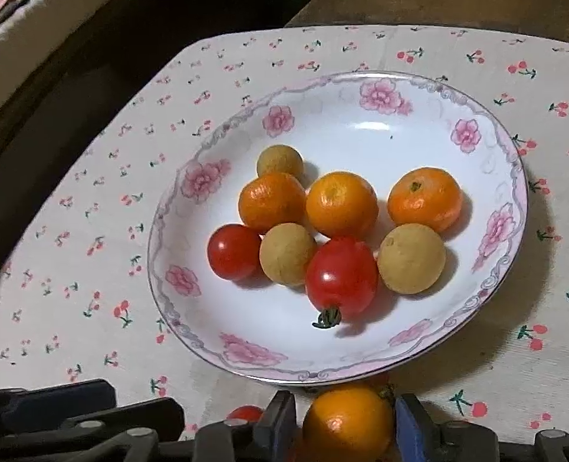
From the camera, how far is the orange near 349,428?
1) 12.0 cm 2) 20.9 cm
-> 1) 12.0 cm
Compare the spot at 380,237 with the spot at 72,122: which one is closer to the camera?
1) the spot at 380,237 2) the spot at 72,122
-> 1) the spot at 380,237
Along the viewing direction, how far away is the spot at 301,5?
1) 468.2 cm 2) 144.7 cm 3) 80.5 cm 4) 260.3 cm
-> 3) 80.5 cm
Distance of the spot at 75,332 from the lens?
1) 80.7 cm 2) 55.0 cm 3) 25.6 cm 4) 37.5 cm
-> 3) 25.6 cm
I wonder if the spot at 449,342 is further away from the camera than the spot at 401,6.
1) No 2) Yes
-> 1) No
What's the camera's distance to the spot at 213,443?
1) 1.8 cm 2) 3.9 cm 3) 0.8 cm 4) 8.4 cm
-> 4) 8.4 cm
